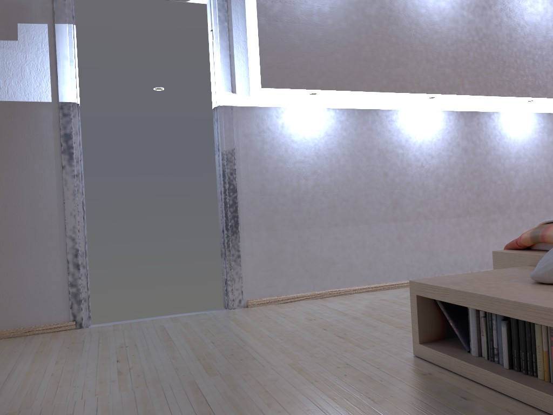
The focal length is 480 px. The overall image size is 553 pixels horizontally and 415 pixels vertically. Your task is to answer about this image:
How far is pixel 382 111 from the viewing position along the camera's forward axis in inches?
137

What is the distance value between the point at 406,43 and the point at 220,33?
1.28m

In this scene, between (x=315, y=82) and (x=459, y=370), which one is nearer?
(x=459, y=370)

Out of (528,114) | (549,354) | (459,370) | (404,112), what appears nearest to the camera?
(549,354)

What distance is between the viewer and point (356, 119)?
11.2 ft

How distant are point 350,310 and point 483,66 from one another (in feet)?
6.91

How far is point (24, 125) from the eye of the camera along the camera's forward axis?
106 inches

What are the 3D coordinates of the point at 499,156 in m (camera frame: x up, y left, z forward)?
(0.41, -1.79, 3.85)

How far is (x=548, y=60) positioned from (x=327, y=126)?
1927 mm

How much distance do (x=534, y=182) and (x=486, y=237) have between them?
68 centimetres

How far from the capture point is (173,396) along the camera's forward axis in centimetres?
165

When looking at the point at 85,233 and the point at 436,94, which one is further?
the point at 436,94

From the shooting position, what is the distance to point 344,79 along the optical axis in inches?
123

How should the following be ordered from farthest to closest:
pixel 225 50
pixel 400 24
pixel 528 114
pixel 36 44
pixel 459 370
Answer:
1. pixel 528 114
2. pixel 400 24
3. pixel 225 50
4. pixel 36 44
5. pixel 459 370

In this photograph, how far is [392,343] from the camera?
212cm

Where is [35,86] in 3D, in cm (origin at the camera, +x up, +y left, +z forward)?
(68, 137, 271)

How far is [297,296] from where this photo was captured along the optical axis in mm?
3208

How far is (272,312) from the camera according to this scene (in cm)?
292

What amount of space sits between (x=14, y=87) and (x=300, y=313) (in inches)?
81.6

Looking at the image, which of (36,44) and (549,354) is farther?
(36,44)

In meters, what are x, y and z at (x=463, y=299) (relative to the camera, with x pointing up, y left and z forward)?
(-0.32, -0.64, 1.66)

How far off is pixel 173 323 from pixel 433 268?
198 centimetres

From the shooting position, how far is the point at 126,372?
1.94 meters
